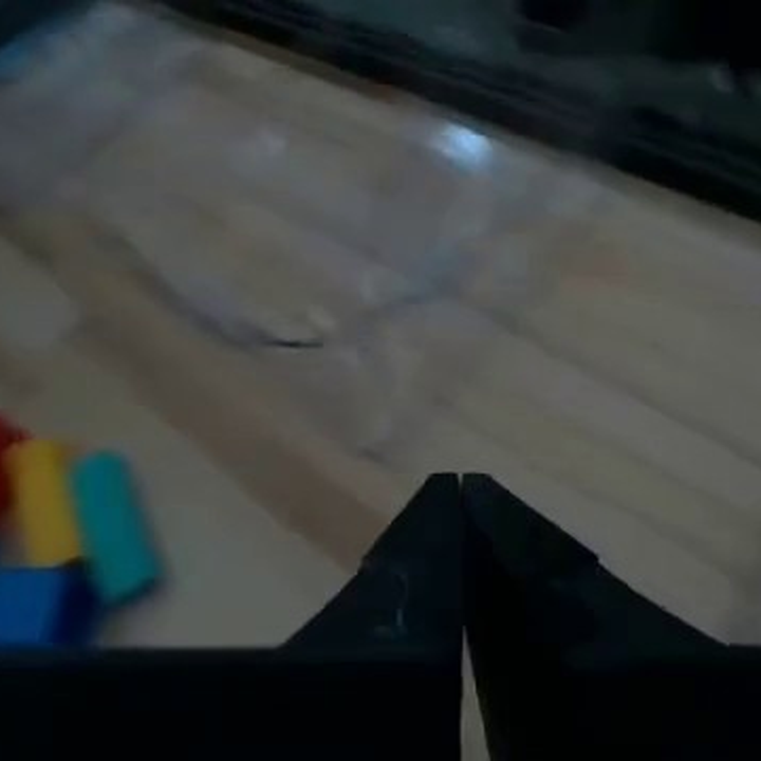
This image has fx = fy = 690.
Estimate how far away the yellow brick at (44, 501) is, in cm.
32.0
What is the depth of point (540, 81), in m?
0.419
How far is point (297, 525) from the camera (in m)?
0.314
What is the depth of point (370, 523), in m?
0.309
